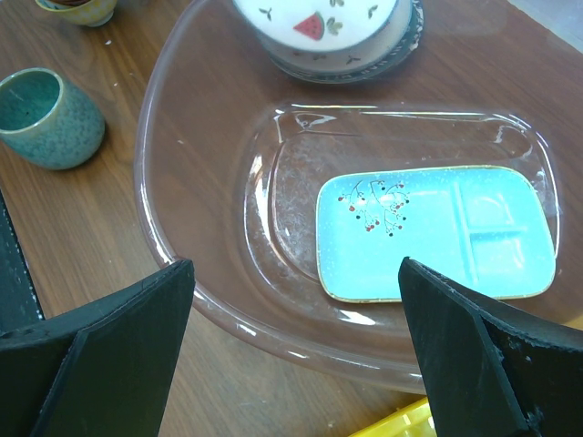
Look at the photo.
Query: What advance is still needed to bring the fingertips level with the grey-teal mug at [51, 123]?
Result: About 24.7cm.
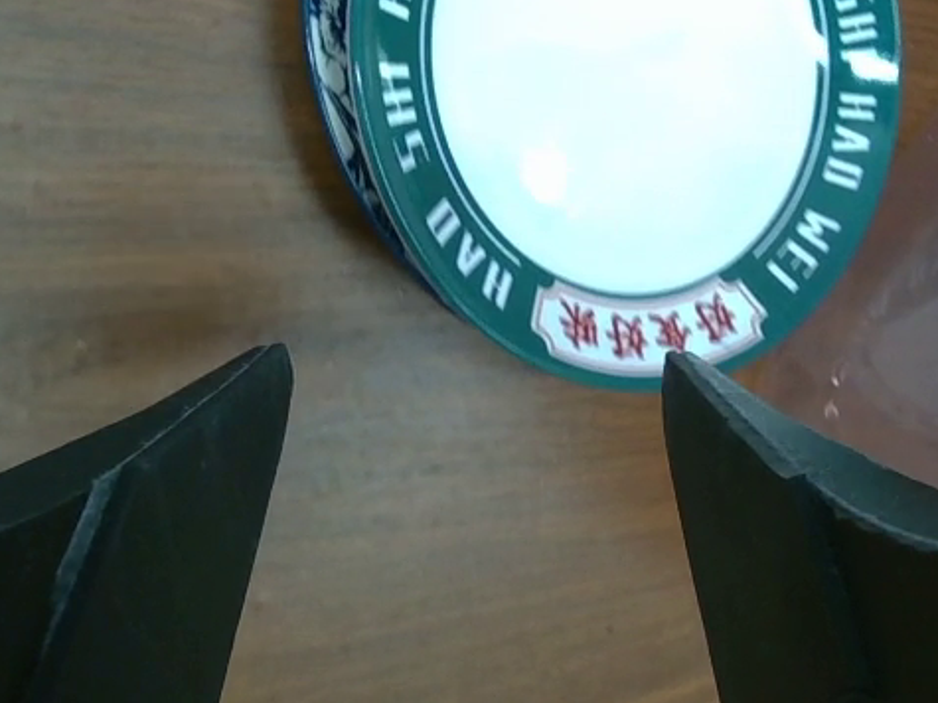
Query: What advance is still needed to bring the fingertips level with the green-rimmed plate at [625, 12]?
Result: About 14.0cm.
